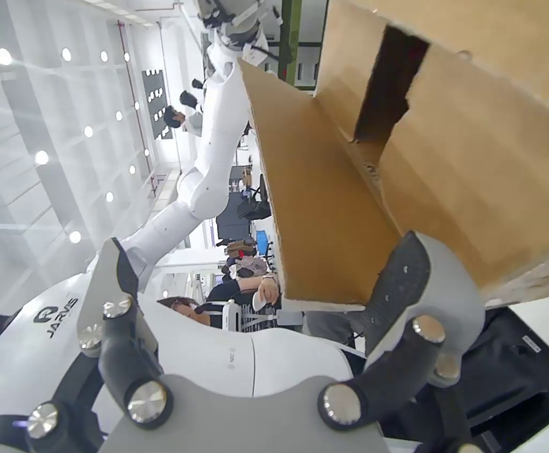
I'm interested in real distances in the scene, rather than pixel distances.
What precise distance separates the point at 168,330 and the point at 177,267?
5.555 meters

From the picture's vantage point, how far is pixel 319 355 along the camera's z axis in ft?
1.612

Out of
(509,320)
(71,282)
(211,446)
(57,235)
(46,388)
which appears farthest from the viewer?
(57,235)

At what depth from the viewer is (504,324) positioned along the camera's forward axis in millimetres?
586

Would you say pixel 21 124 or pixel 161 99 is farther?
pixel 161 99

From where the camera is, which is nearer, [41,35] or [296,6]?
[296,6]

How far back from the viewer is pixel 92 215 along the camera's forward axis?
189.21 inches

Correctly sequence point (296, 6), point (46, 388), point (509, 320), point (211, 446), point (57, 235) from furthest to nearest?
point (57, 235) → point (296, 6) → point (509, 320) → point (46, 388) → point (211, 446)

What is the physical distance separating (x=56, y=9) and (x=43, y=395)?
6.096 meters

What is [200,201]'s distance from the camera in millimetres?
623

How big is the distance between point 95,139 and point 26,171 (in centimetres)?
166.1

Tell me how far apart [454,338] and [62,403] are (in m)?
0.112

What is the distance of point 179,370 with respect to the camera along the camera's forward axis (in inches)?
15.18

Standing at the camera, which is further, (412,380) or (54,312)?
(54,312)

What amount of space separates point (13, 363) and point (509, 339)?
0.928 meters

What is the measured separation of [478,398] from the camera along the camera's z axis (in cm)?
59.5

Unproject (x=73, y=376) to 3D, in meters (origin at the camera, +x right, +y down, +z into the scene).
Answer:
(-0.060, 0.045, 0.069)

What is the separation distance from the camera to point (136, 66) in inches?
229.39

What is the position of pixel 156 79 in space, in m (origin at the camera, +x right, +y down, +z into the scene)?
(-2.926, -3.605, 5.993)

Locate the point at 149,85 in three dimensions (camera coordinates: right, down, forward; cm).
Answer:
(-310.3, -348.1, 602.1)

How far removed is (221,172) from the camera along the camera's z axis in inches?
23.74

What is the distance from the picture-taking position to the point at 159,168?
22.242 ft

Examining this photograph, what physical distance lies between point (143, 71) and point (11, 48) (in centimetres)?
308.2
